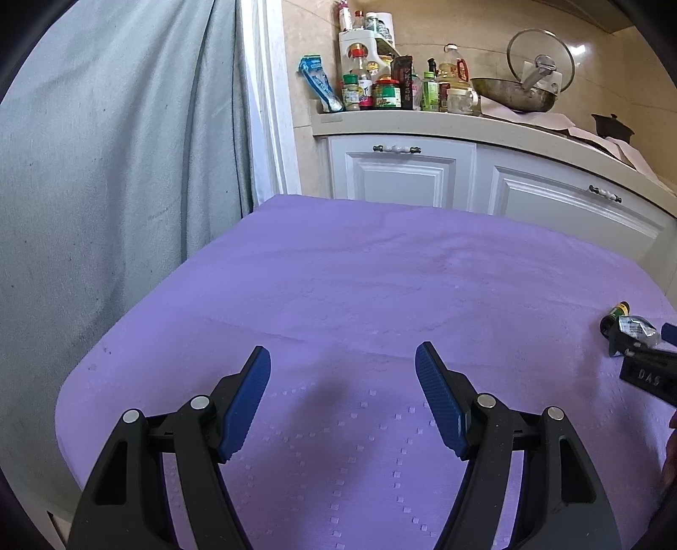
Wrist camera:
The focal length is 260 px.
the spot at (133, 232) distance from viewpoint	27 centimetres
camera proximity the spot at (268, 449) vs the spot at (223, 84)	the spot at (268, 449)
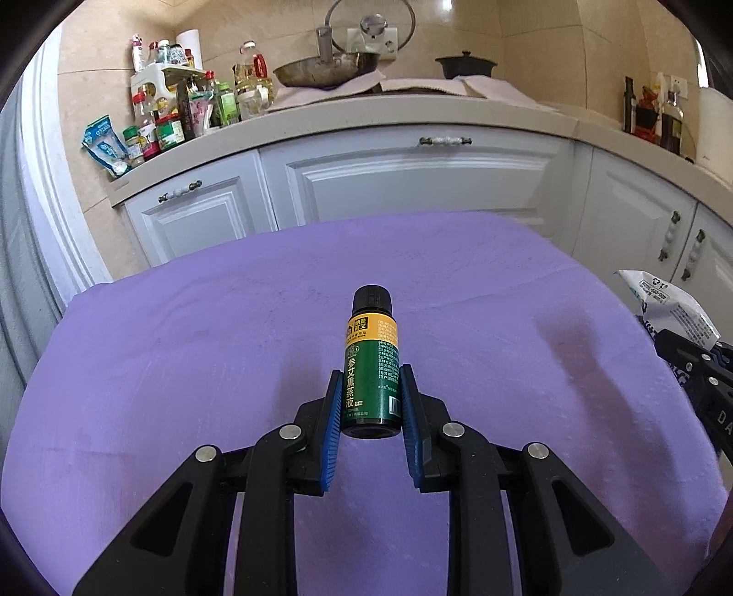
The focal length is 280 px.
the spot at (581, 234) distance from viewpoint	62 centimetres
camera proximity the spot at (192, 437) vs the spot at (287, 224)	the spot at (192, 437)
